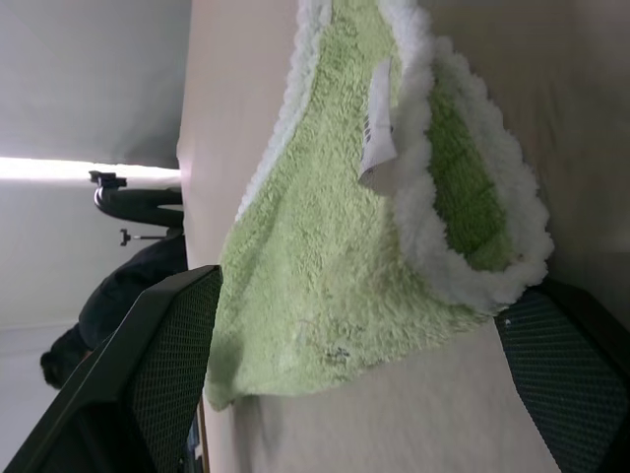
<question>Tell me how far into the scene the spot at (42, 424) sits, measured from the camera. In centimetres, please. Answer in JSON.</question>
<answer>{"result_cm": 5.4}</answer>
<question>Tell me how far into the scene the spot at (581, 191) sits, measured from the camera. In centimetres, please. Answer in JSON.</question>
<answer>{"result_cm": 8.1}</answer>
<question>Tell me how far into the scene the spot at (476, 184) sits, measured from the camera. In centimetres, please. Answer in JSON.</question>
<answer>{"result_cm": 8.3}</answer>
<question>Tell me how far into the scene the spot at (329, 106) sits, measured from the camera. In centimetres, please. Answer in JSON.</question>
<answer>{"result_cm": 14.0}</answer>
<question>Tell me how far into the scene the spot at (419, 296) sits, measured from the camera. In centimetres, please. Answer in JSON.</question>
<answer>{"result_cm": 8.3}</answer>
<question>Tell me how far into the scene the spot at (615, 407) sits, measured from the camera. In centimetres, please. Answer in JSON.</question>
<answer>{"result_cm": 6.1}</answer>
